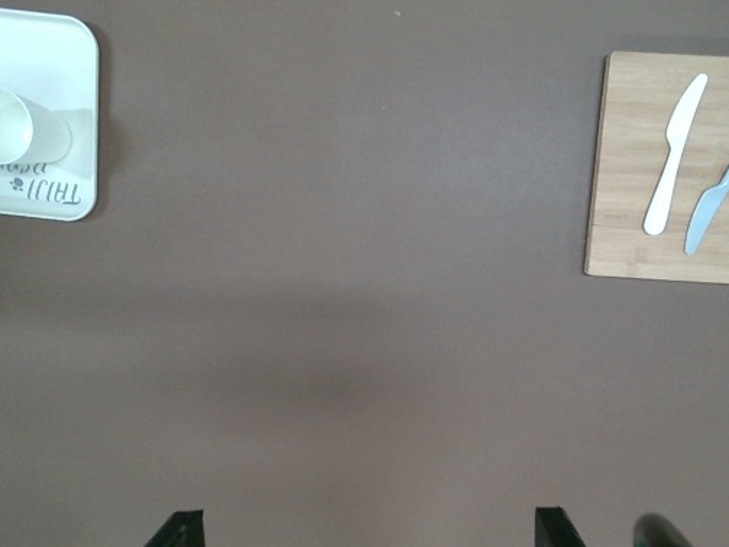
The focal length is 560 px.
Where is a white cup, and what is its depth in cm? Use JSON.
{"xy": [3, 129], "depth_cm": 59.7}
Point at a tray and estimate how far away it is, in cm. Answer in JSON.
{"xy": [35, 54], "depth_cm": 61.6}
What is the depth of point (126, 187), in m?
0.639
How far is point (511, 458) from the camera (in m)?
0.678
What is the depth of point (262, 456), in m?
0.688
